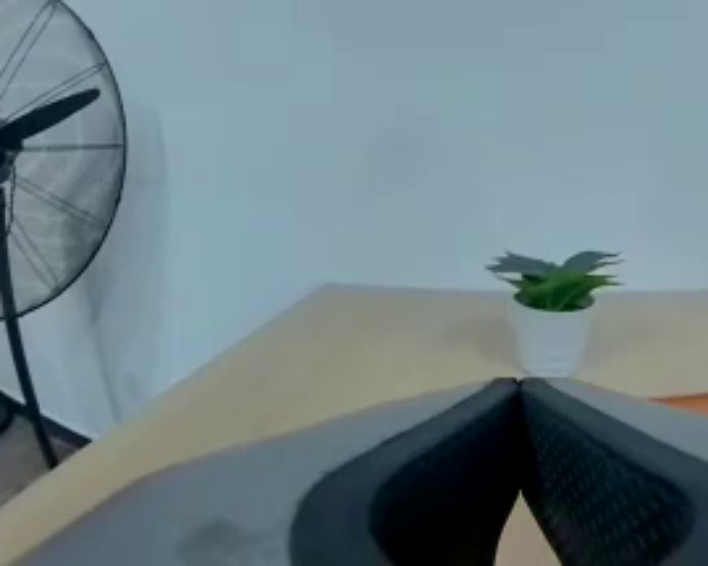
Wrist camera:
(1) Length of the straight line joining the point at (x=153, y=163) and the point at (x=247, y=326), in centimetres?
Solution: 46.1
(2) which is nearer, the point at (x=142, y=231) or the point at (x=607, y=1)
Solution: point at (x=607, y=1)
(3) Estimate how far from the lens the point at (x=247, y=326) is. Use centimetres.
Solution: 102.6
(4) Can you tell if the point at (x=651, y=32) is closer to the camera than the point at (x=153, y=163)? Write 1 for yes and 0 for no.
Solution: 1
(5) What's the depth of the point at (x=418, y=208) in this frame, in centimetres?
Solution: 80.5
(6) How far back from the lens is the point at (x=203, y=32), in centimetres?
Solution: 87.3
